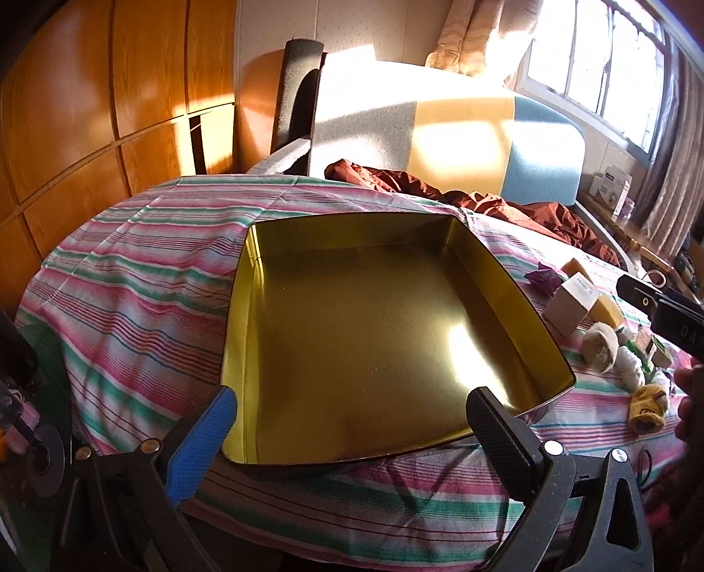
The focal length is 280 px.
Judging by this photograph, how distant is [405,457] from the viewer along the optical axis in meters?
0.171

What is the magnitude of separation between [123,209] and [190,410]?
1.985 feet

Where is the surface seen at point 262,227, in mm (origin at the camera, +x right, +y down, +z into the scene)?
(-109, -73, 321)

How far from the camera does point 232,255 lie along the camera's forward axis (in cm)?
35.3

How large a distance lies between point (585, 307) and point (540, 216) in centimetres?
48.1

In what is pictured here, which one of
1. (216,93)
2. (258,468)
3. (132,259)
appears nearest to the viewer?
(258,468)

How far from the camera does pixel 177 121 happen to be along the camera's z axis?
0.759 metres

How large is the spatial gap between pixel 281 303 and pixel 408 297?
0.459 feet

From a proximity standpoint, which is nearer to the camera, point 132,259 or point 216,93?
point 132,259

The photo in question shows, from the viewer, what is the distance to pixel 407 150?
0.914m

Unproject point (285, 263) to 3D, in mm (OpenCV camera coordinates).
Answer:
(-83, -29, 338)

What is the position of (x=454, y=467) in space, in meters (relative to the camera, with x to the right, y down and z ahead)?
(0.078, 0.135, 0.164)

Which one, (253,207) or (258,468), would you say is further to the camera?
(253,207)

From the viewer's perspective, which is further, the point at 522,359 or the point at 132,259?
the point at 132,259

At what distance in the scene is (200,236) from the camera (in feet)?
1.274

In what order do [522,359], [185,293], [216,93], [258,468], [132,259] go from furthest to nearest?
[216,93], [132,259], [185,293], [522,359], [258,468]

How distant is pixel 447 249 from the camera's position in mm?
380

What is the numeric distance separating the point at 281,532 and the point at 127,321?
0.275 meters

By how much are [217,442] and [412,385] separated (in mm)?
177

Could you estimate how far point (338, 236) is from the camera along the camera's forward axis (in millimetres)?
356

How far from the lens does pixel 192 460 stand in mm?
63

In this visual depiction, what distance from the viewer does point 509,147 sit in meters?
0.824

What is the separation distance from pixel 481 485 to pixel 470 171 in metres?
1.012
